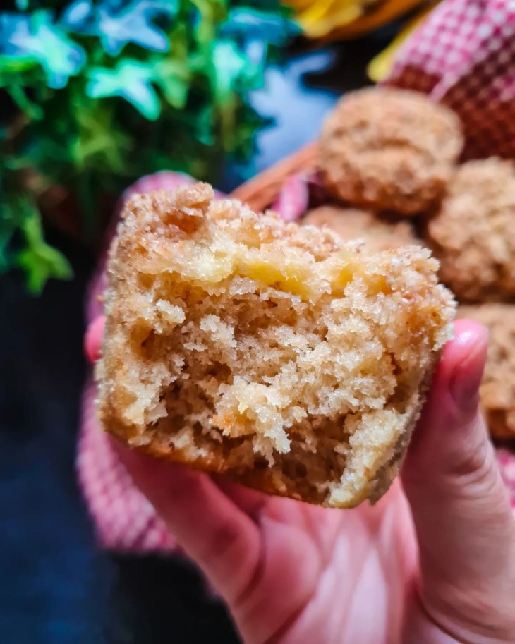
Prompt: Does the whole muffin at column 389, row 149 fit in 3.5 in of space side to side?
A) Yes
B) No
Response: A) Yes

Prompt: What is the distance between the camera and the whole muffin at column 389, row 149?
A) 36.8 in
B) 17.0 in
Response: B) 17.0 in

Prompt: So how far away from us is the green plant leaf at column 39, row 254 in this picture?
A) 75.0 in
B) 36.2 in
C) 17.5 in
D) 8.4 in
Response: C) 17.5 in

